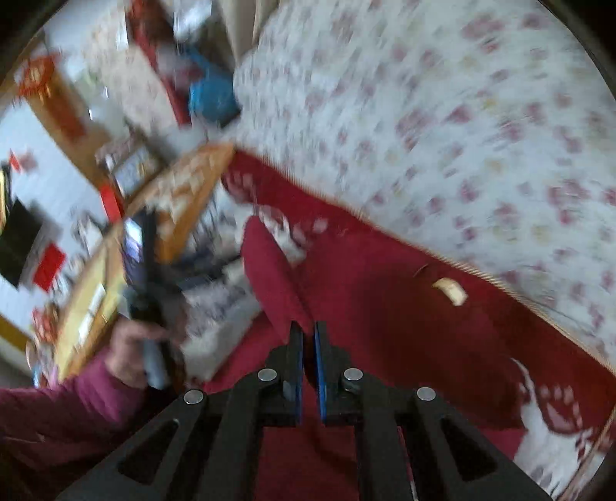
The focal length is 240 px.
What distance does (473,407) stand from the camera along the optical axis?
0.553ft

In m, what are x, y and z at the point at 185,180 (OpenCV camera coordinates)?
(-0.341, -0.245, 0.593)

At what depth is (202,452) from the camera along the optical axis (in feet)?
0.175

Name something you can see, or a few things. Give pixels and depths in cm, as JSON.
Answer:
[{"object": "small cream tag", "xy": [451, 291], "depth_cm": 27.6}, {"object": "dark red garment", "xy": [385, 304], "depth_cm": 29.9}]

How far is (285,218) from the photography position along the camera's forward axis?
522 mm

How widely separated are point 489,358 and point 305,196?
0.481 metres

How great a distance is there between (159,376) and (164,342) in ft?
0.137

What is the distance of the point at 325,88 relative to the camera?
1.305 feet

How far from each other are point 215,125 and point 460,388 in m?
1.194

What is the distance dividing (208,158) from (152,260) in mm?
527

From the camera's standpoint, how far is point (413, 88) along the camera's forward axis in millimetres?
257

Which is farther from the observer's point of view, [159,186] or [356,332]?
[159,186]

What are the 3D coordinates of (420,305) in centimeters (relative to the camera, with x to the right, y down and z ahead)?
(15.4, 5.3, 28.3)

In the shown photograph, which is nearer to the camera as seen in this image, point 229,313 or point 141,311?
point 141,311

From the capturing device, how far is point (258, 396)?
0.071 m

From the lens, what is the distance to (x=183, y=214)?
51.5 centimetres

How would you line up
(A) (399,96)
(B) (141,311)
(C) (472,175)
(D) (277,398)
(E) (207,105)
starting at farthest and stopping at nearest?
(E) (207,105) → (A) (399,96) → (C) (472,175) → (B) (141,311) → (D) (277,398)

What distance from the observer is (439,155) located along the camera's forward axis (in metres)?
0.274
